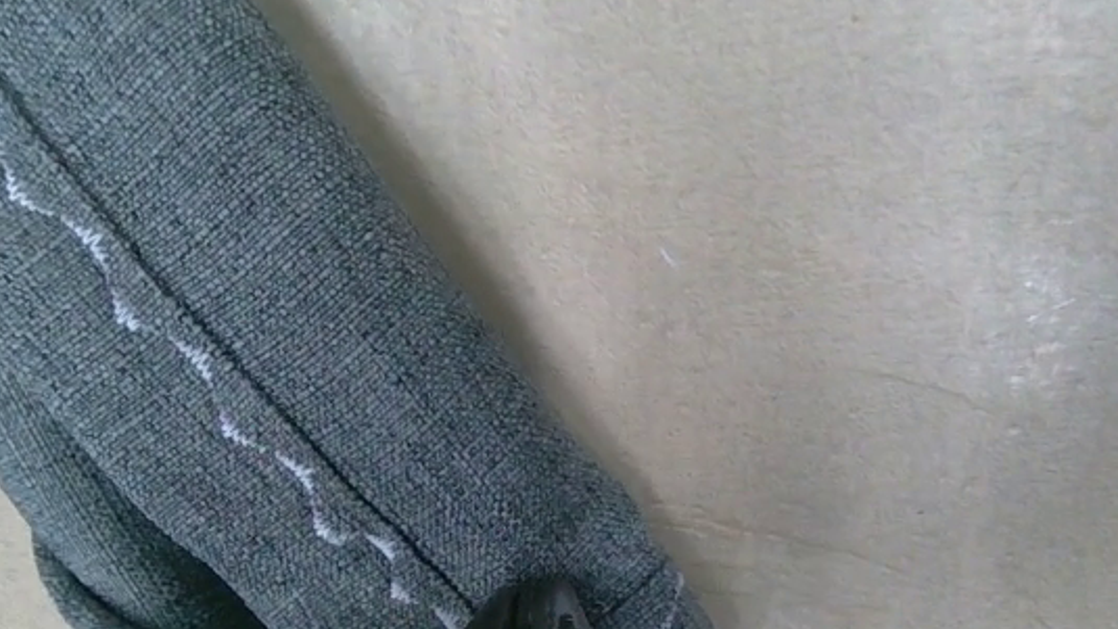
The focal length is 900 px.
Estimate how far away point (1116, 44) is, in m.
0.127
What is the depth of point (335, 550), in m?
0.142
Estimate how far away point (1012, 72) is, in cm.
13.0
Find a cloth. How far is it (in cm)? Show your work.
Pixel: (289, 467)
Edges: (2, 485), (385, 194)
Size in pixels = sqrt((385 - 2)^2 + (485 - 194)^2) = 481 px
True size ≈ 7.8 cm
Distance from the camera = focal length * true size / size in pixels = 900 * 7.8 / 481 = 14.6 cm
